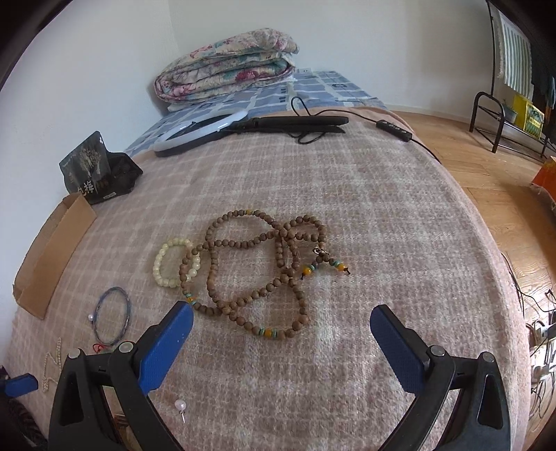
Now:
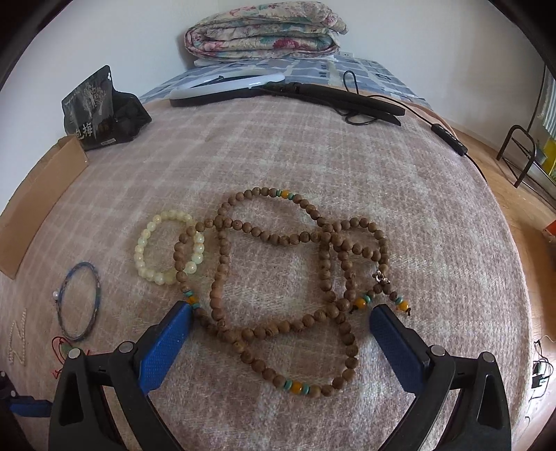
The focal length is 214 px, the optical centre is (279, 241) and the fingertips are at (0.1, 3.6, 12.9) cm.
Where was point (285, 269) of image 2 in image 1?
[254, 259]
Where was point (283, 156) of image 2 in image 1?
[248, 185]
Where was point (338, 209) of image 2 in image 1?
[289, 214]
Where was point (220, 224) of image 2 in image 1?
[207, 246]
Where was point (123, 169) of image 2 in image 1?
[130, 216]
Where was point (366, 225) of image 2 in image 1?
[308, 219]
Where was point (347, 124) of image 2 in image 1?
[298, 144]
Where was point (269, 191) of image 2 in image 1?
[239, 212]
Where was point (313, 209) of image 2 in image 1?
[268, 217]
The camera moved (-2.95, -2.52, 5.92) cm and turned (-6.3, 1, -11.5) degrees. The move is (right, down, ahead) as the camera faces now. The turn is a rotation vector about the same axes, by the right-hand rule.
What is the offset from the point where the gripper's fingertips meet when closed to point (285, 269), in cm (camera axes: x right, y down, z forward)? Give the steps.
Match in image 1: (254, 259)
Lens distortion: small
Corrected for the turn = (254, 259) rotated by (6.3, -1, 11.5) degrees = (250, 230)
Parallax in y = 230 - 269 = -39 px
Pixels from centre = 230 - 241 = -11 px
Depth = (focal length * move down - pixels from centre * move ahead) / parallax = (214 * (-2.52) - (-11) * 5.92) / (-39) = (-539.28 - (-65.12)) / (-39) = -474.16 / (-39) = 12.2 cm
Right of the camera = (x - centre x) * depth / focal length = (285 - 279) * 12.2 / 214 = 0.3 cm
Down from the camera = (y - centre y) * depth / focal length = (269 - 241) * 12.2 / 214 = 1.6 cm
From the fingertips = (right, down, depth) - fingertips = (0.3, 1.6, 12.2) - (0.1, 3.6, 12.9) = (0.2, -2.0, -0.7) cm
Between the fingers? no
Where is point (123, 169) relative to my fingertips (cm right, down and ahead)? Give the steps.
Match in image 1: (130, 216)
Lens distortion: too large to triangulate
Depth by eye: about 20.6 cm
Right of the camera: about -19.7 cm
Down from the camera: about -9.1 cm
From the fingertips = (right, down, depth) - fingertips = (-19.7, -9.1, 20.6) - (0.1, 3.6, 12.9) = (-19.8, -12.7, 7.7) cm
Between the fingers? no
